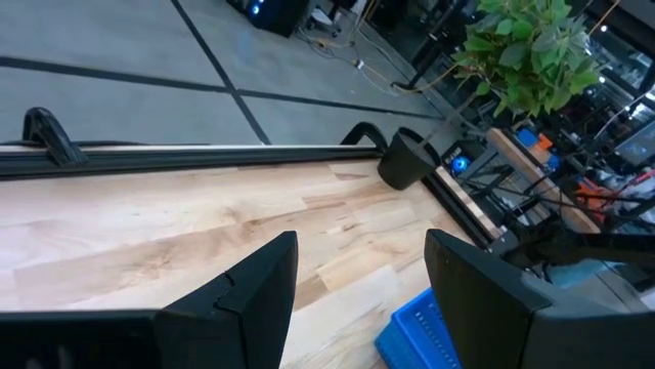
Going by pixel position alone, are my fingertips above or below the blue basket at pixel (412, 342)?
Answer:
In the image, the fingertips are above the blue basket at pixel (412, 342).
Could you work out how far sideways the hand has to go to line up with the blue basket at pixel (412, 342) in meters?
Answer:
That's 0.081m to the right.
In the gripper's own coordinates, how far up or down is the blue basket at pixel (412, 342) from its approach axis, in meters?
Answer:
Shift 0.232m down.
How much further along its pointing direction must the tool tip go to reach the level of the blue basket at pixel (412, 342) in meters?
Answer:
I'd say 0.190m.
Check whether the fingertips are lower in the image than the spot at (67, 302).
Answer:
No.
